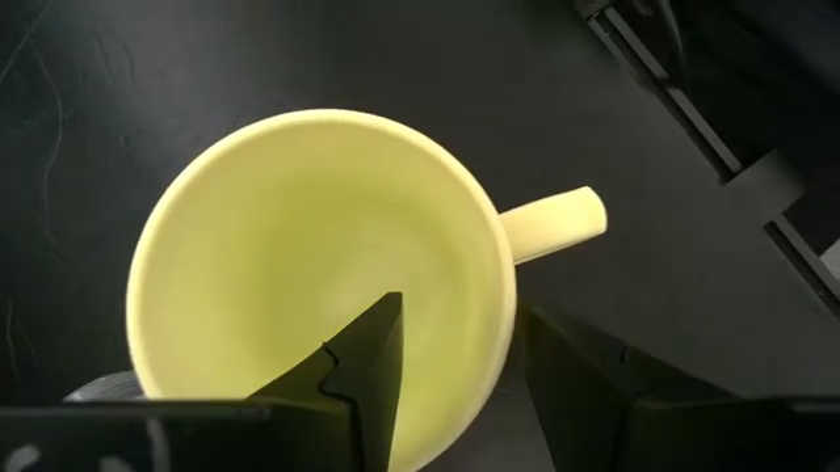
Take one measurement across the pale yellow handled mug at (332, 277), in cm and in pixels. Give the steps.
Real size ≈ 8.2 cm
Endpoints: (147, 221), (510, 331)
Size in the image = sqrt((510 - 147)^2 + (331 - 221)^2) = 379 px
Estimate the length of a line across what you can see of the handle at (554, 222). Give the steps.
Real size ≈ 1.5 cm
Endpoints: (547, 198), (563, 248)
Size in the image = sqrt((563 - 547)^2 + (248 - 198)^2) = 52 px
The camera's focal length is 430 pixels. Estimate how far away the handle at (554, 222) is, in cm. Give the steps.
Distance from the camera = focal length * real size / size in the image = 430 * 1.5 / 52 = 12.4 cm
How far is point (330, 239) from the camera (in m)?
0.146
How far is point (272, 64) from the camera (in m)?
0.199
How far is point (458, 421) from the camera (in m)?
0.088
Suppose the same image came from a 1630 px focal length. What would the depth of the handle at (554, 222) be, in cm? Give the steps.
Distance from the camera = focal length * real size / size in the image = 1630 * 1.5 / 52 = 47.0 cm
